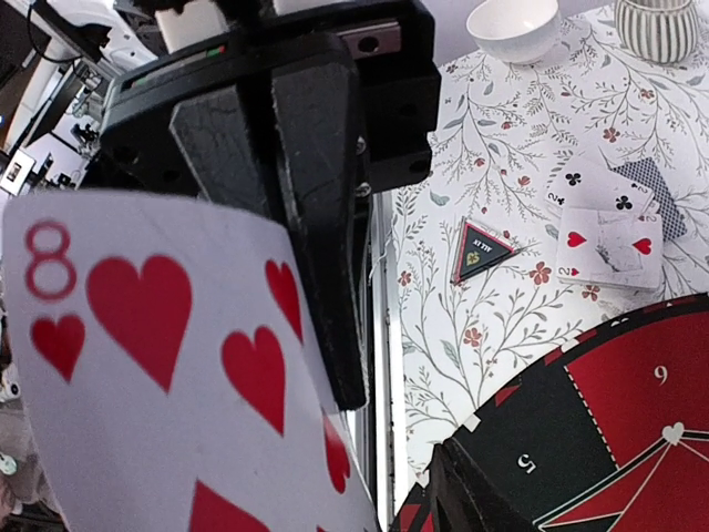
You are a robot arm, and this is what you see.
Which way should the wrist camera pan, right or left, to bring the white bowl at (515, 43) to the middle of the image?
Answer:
right
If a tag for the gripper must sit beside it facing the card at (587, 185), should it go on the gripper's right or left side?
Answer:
right
